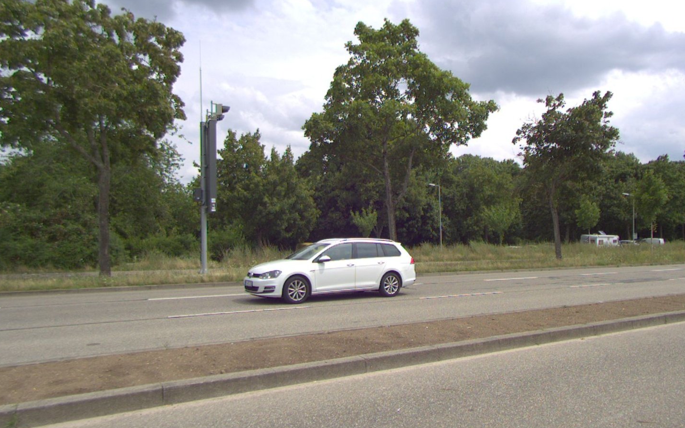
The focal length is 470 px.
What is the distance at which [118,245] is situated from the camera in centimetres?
2198

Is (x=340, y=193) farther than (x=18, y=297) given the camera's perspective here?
Yes

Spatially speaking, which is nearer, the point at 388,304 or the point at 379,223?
the point at 388,304

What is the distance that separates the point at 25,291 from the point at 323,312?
9901 millimetres

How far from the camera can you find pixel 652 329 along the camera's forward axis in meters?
7.00

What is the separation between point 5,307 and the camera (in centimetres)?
1005

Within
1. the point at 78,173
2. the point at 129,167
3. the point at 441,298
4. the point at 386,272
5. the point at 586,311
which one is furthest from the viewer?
the point at 129,167

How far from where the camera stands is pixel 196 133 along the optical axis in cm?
1753

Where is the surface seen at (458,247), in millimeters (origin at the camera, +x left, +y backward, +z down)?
(-7907, -31546, 2212)

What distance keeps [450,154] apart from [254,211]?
722 inches

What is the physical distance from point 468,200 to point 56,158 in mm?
44461

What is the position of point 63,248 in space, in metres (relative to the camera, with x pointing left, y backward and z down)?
(11.85, -20.31, 1.43)

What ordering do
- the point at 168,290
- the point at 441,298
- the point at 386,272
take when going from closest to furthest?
1. the point at 441,298
2. the point at 386,272
3. the point at 168,290

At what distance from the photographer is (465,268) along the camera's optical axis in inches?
860

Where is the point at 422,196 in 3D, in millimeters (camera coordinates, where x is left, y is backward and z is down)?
(-8336, -48374, -1671)

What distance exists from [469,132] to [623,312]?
50.3ft

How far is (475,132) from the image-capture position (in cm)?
2193

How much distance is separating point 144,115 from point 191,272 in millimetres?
5505

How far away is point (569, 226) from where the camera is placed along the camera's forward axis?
6921 centimetres

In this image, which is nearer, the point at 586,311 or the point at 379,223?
the point at 586,311

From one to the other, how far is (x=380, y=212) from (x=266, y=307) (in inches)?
1343

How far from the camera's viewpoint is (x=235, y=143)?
3952 centimetres

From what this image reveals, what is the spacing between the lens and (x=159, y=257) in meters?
22.1
